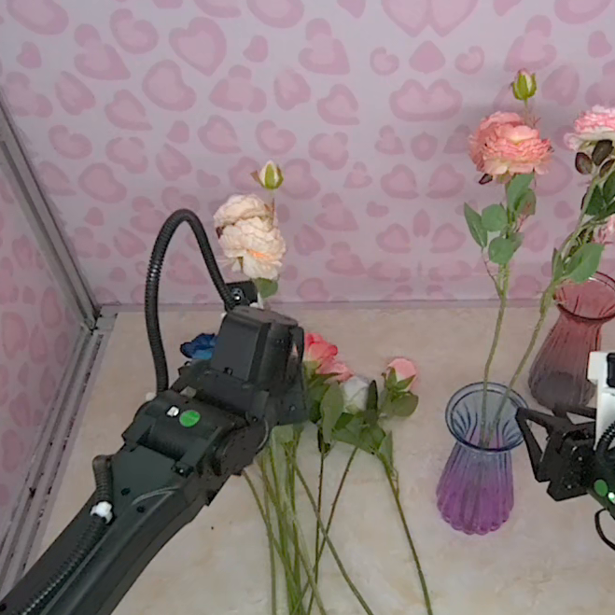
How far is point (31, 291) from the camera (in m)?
1.112
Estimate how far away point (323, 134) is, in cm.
102.2
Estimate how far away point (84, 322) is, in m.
1.266
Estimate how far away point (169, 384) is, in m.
0.589
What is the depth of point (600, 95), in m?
0.977
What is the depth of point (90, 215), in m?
1.119
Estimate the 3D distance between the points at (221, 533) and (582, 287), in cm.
61.2
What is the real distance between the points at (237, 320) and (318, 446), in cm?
49.7
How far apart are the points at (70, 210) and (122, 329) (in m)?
0.217
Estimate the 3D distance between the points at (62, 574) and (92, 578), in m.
0.018
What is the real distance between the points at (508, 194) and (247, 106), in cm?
43.9
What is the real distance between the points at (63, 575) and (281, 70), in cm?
74.0
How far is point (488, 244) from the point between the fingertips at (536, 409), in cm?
18.8
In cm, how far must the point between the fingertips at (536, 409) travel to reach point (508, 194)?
23.4
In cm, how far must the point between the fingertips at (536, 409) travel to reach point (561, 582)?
31.2
